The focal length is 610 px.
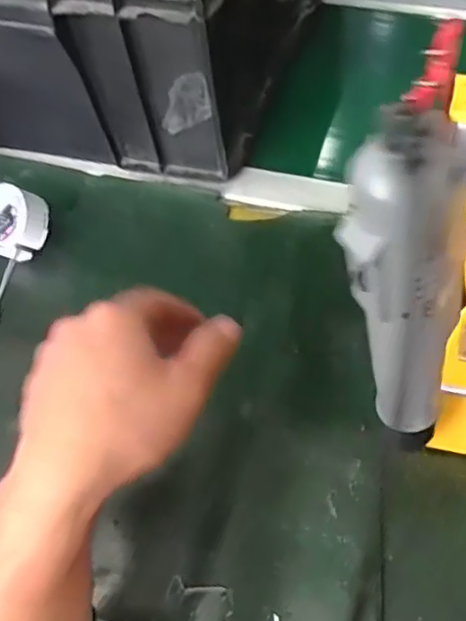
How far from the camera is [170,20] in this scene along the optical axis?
1.499 ft

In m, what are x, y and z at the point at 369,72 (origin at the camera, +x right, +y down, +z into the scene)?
(0.198, -0.327, 0.891)

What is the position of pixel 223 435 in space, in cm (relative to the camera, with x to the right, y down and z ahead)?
(-0.4, 8.4, 39.6)

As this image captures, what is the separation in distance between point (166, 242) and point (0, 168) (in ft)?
0.593

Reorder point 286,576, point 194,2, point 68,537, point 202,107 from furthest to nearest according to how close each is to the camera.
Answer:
point 202,107 > point 194,2 > point 286,576 > point 68,537

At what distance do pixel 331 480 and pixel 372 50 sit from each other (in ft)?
2.282

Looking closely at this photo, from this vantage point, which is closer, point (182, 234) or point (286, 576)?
point (286, 576)

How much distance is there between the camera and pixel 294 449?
15.39 inches

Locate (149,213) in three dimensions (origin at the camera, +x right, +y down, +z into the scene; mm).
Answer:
(-69, -80, 562)

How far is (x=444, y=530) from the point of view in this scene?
1.113 feet

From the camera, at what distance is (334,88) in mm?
899

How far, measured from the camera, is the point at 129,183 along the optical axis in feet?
1.904

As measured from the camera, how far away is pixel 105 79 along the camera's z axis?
52.3 centimetres

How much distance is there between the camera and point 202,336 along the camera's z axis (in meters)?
0.321

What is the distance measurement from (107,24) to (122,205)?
0.476 feet

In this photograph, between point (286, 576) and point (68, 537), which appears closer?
point (68, 537)

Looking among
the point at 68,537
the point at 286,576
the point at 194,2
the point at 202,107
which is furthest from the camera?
the point at 202,107

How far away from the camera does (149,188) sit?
0.574m

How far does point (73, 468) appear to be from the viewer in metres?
0.261

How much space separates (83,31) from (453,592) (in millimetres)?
457

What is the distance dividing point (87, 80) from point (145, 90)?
5.1 cm

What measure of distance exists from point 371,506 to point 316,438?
0.188 ft
